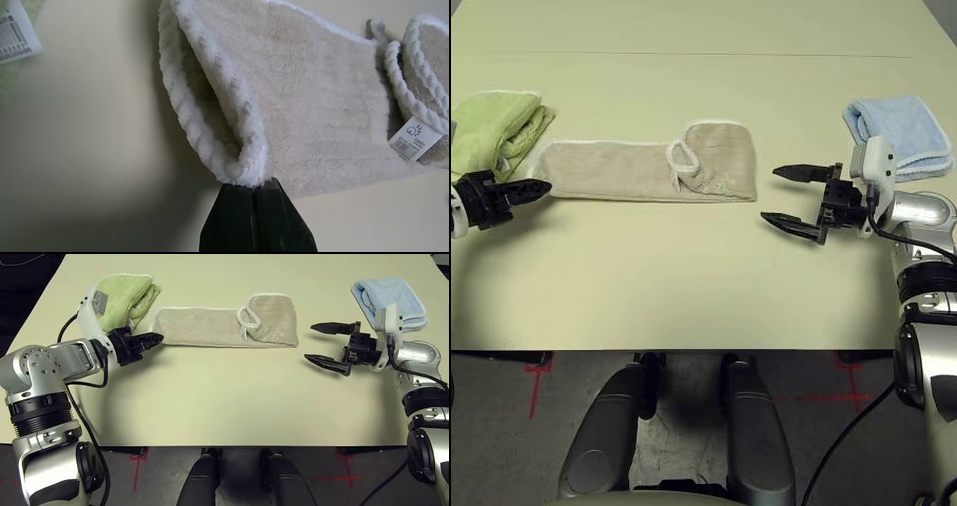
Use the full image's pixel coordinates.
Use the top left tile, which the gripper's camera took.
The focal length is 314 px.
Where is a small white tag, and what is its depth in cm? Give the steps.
Location: (414, 140)
Opposite edges: (399, 155), (427, 126)
Apparent span = sqrt((427 - 399)^2 + (155 - 126)^2) = 40 px
True span ≈ 3.1 cm
Distance from the camera = focal length * true span / apparent span = 314 * 3.1 / 40 = 24.3 cm
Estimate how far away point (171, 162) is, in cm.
14.4
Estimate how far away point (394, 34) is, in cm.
34.2
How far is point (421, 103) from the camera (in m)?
0.253
